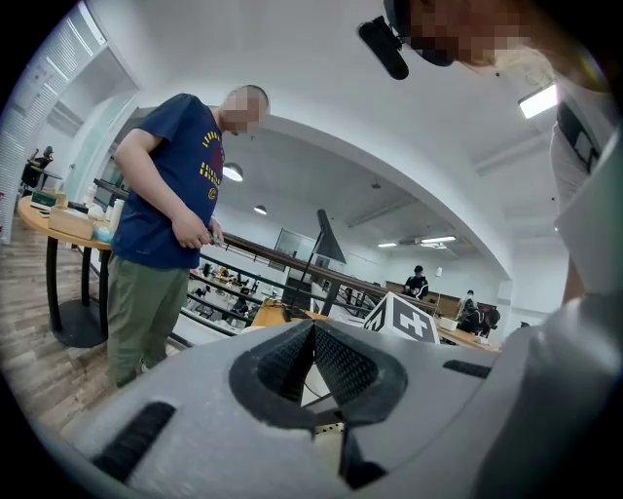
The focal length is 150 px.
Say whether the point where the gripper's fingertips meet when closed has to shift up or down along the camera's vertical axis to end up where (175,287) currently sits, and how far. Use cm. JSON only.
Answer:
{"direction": "down", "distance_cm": 9.8}

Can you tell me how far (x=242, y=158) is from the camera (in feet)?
11.664

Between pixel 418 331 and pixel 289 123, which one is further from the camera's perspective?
pixel 289 123

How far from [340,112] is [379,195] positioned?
2.823 m

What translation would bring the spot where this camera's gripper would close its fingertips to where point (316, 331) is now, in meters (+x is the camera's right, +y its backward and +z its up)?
(-0.003, 0.011, -0.008)

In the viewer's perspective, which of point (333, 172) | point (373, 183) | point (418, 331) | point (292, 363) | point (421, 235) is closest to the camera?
point (292, 363)

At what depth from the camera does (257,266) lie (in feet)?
19.595

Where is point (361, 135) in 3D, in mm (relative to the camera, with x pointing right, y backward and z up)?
(501, -1195, 1102)

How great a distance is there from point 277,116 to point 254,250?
4.036 ft

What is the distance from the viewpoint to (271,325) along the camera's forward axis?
45.8cm

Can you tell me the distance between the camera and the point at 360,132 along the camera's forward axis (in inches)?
47.28

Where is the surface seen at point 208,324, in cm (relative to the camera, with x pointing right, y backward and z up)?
(-89.4, -105.1, -67.0)

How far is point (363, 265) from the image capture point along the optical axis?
5.723 m

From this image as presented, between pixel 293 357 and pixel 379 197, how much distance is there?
4266 millimetres

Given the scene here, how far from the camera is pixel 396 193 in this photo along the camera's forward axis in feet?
10.586

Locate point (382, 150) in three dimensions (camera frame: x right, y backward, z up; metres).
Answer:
(0.709, -1.218, 0.968)

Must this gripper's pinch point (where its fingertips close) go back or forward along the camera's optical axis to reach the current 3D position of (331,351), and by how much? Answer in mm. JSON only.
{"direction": "back", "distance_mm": 30}

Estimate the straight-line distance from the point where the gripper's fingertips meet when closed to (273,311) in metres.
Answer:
0.539

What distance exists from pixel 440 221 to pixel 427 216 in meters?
0.429

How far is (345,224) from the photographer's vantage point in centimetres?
570.4

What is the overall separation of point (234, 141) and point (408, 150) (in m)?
3.757

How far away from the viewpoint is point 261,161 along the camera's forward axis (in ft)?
11.645

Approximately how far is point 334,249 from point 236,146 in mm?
4183

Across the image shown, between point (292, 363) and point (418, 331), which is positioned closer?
point (292, 363)

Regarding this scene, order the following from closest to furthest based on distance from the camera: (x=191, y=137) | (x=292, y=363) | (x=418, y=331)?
(x=292, y=363)
(x=418, y=331)
(x=191, y=137)

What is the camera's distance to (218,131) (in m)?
0.438

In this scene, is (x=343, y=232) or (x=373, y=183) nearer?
(x=373, y=183)
